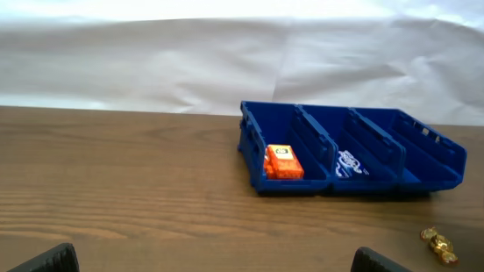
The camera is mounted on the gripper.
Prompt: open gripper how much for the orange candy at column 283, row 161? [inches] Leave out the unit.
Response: 1.6

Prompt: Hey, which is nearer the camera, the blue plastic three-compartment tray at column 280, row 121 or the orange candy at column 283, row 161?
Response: orange candy

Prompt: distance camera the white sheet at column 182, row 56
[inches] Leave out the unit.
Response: 21.9

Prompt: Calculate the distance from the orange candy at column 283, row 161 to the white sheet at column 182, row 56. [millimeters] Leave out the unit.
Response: 304

